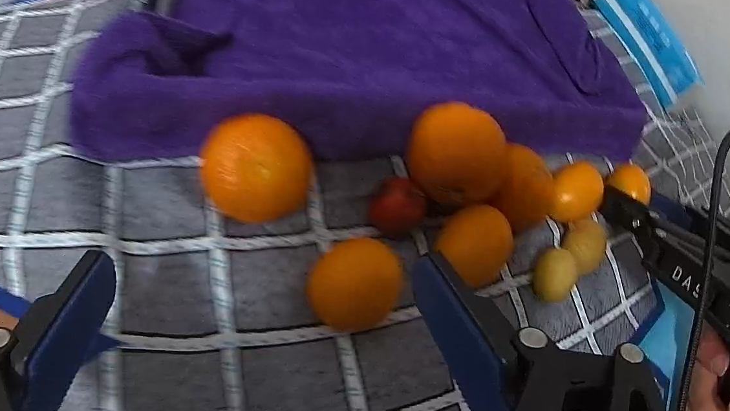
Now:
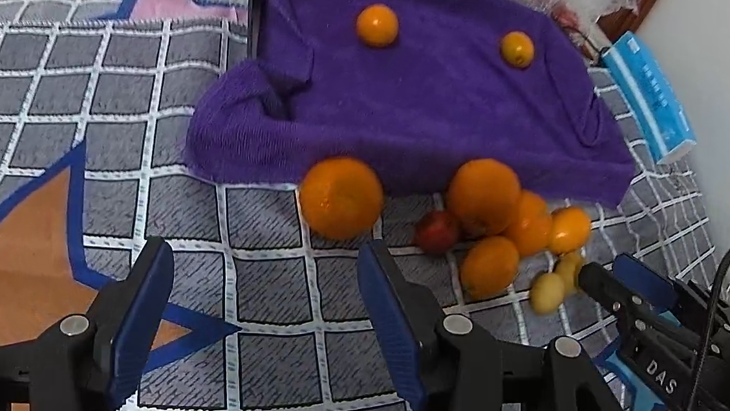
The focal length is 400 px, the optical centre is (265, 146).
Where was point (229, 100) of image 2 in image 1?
[105, 59]
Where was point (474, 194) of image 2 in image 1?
[442, 153]
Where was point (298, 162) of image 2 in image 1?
[200, 128]
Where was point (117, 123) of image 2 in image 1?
[11, 107]
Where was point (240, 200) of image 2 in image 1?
[136, 181]
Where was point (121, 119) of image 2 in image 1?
[16, 103]
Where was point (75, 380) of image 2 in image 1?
on the gripper
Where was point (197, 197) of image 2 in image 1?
[81, 180]
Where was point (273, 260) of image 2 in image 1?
[171, 254]
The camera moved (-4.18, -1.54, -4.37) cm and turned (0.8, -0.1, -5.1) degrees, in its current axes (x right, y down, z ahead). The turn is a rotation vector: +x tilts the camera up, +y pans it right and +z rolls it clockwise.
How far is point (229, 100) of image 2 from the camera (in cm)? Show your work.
Match in image 1: (105, 59)
Lens distortion: too large to triangulate
Depth by eye ≈ 18.7 cm
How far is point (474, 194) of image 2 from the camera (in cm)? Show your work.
Match in image 1: (442, 153)
Lens distortion: too large to triangulate
Depth by eye ≈ 18.6 cm
